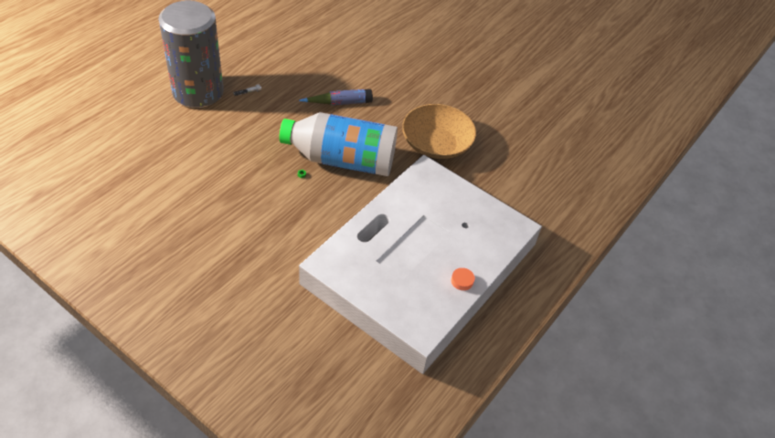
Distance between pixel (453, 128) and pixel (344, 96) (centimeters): 14.9 centimeters
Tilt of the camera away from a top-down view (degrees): 40 deg
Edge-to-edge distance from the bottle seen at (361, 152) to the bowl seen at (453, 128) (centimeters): 1.1 centimeters
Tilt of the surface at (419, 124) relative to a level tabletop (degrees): 37 deg
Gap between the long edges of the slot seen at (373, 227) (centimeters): 1.6 centimeters
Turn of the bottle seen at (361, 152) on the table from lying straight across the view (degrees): 11 deg
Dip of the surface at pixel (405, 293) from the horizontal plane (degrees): 0 deg
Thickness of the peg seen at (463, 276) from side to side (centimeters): 2.4 centimeters
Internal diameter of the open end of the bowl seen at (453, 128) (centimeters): 9.0 centimeters
